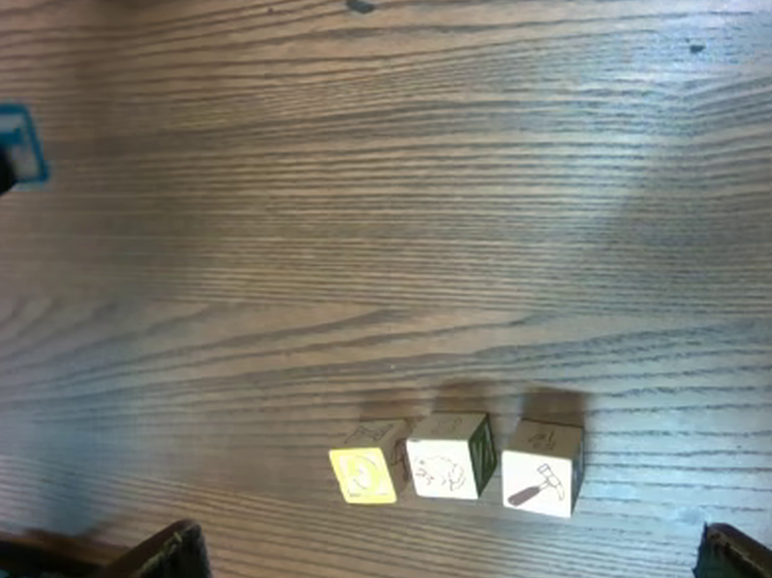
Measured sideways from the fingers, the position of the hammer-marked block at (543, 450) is 0.040 m to the right.
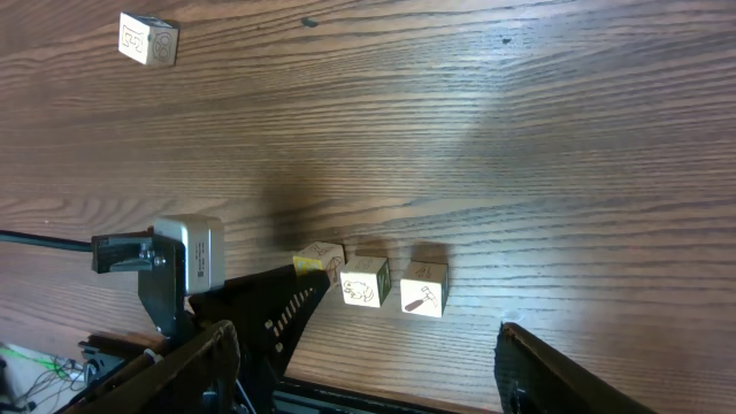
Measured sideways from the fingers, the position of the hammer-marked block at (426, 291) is 0.043 m to the right.
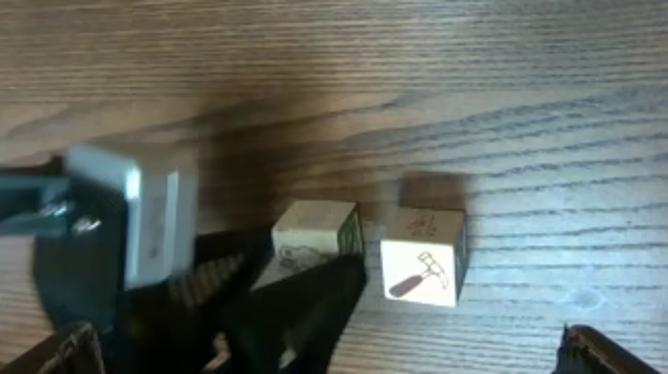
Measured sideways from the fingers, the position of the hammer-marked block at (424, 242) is 0.039 m to the right.
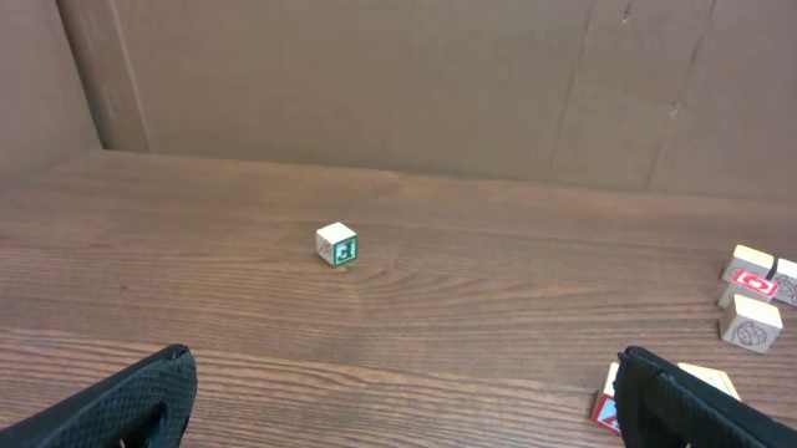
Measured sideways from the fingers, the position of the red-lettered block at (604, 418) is 0.137 m to the right.
